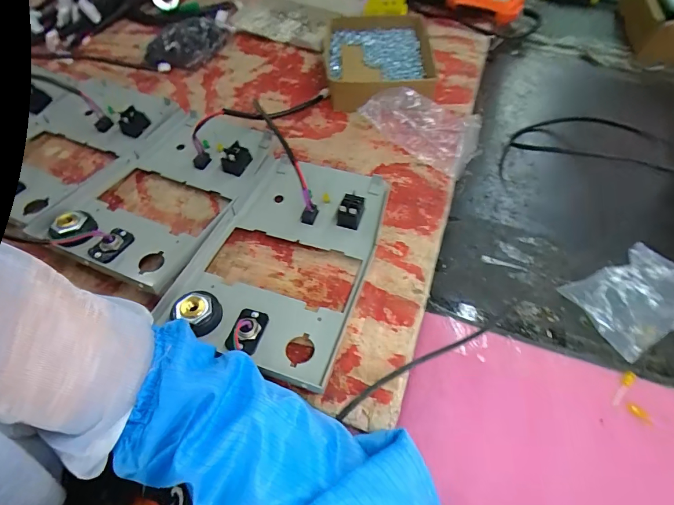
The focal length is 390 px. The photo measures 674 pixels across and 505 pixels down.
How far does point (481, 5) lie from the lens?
2.076 feet

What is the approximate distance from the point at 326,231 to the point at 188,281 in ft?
0.45

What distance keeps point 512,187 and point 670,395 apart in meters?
0.24

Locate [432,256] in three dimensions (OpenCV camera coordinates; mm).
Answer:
(92, 4, 378)

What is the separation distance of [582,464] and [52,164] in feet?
1.93

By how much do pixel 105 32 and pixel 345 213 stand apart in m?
0.54

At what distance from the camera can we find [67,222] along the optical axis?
1.195 feet

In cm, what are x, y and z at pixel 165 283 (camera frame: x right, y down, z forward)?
(-15.1, 2.7, 34.6)

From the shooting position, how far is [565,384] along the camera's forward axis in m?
0.32

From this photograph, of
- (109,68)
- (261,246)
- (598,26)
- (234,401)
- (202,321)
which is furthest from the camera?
(598,26)

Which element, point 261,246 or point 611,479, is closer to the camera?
point 611,479

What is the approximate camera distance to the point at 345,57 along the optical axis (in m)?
0.56

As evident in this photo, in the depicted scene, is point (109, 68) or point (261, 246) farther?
point (109, 68)

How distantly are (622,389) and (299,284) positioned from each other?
0.914 feet

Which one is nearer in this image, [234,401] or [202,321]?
[234,401]

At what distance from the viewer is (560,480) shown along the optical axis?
278mm

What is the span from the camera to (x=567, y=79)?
59.0 cm

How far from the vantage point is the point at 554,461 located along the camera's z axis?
0.940 ft

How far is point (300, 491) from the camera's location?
22.6 centimetres

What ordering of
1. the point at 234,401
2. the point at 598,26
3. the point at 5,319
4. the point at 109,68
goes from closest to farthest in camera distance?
1. the point at 5,319
2. the point at 234,401
3. the point at 109,68
4. the point at 598,26

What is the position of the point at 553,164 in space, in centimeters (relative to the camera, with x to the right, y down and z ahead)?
(24.7, -10.0, 44.9)

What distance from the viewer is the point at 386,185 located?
0.41 m

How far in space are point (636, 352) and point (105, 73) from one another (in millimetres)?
700
